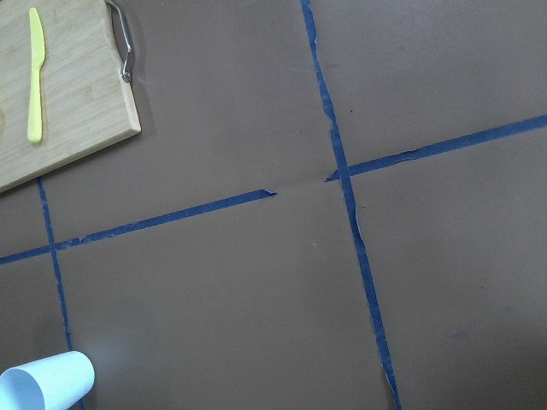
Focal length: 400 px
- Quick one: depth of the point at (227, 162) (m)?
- Approximately 0.436 meters
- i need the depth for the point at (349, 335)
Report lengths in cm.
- Approximately 39.3 centimeters
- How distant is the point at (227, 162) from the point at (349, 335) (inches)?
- Approximately 8.7 inches
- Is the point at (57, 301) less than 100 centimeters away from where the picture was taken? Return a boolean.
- True
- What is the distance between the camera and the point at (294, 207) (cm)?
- Approximately 41.1 centimeters
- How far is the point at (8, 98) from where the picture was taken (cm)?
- Approximately 52.4 centimeters
